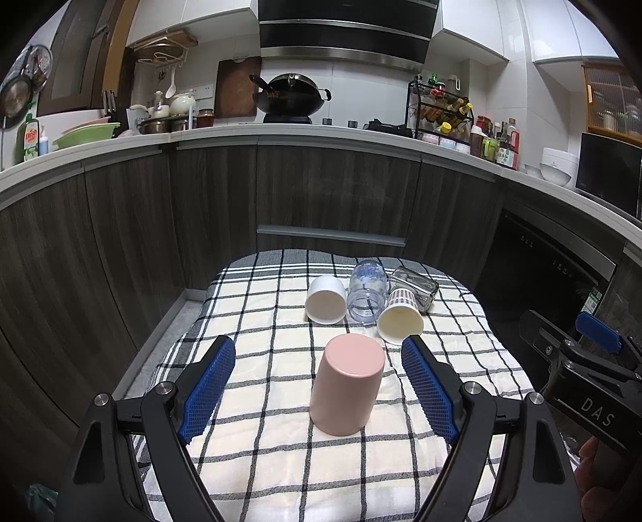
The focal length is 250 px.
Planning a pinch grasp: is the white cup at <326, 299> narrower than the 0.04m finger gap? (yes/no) No
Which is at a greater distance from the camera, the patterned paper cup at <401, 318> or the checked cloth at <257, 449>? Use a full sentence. Between the patterned paper cup at <401, 318> and the checked cloth at <257, 449>, the more distant from the lens is the patterned paper cup.
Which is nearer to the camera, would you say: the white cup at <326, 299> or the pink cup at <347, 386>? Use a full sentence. From the camera's viewpoint, the closer of the white cup at <326, 299> and the pink cup at <347, 386> is the pink cup.
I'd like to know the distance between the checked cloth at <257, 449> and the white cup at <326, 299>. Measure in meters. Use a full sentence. The distance of the checked cloth at <257, 449> from the white cup at <326, 299> is about 0.246m.
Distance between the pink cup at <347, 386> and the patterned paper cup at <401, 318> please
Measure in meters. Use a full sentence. The patterned paper cup at <401, 318> lies at a distance from the pink cup at <347, 386> of about 0.195m.
